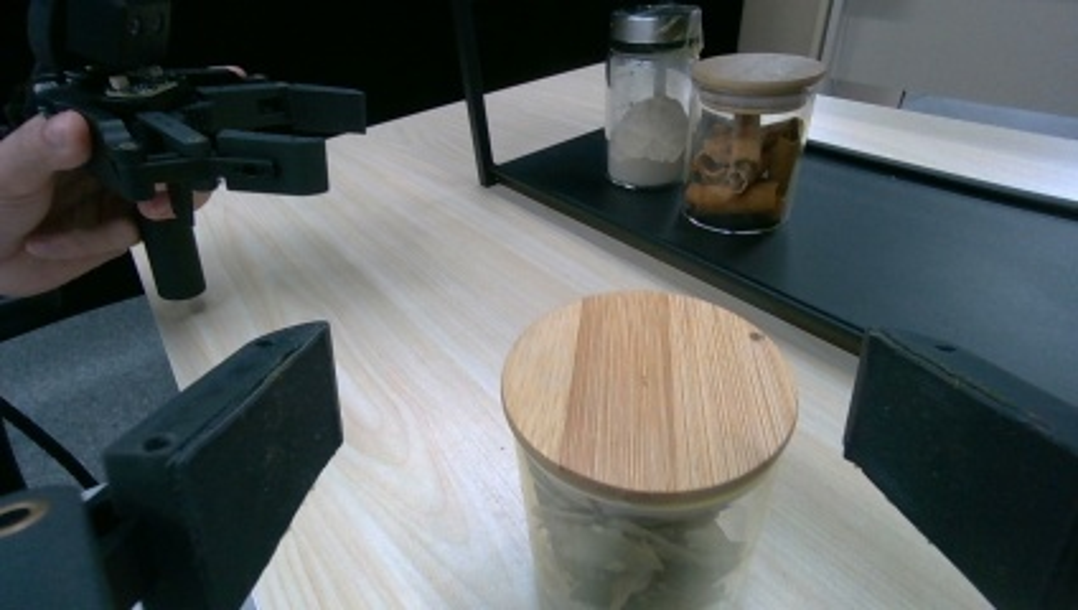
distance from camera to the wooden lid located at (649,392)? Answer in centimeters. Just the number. 13.3
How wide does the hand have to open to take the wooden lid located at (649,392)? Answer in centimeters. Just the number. 6.8
